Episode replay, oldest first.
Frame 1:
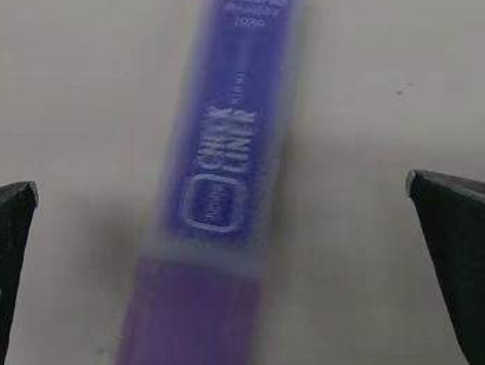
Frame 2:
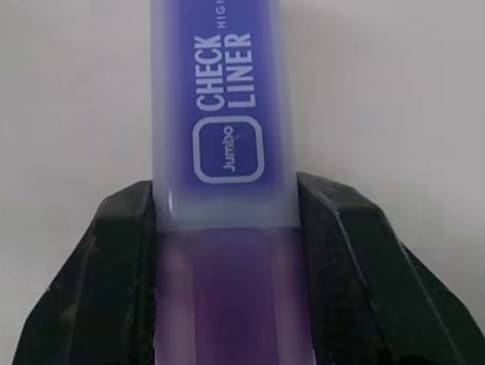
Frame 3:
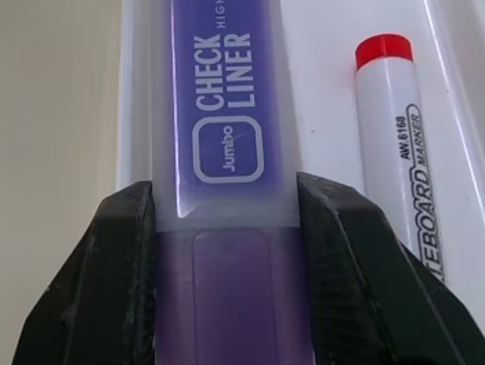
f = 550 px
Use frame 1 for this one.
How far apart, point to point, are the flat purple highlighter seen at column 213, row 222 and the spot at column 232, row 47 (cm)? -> 4.3
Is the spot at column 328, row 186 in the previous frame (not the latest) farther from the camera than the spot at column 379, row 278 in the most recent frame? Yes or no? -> yes
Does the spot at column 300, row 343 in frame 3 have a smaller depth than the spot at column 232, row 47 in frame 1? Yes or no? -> yes
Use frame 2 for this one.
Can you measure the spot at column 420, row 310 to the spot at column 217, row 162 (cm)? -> 3.7
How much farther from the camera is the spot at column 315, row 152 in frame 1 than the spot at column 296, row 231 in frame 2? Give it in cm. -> 5.0
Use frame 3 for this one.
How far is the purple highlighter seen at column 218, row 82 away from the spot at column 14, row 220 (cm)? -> 7.0
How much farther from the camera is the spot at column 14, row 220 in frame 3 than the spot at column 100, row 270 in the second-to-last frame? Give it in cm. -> 6.3
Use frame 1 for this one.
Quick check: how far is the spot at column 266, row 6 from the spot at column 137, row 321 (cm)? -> 8.1
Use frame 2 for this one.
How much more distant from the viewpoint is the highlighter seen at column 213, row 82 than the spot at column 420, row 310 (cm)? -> 2.5
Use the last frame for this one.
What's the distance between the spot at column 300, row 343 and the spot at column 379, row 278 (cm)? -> 2.4
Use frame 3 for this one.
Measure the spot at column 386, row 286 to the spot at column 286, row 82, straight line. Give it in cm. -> 4.4
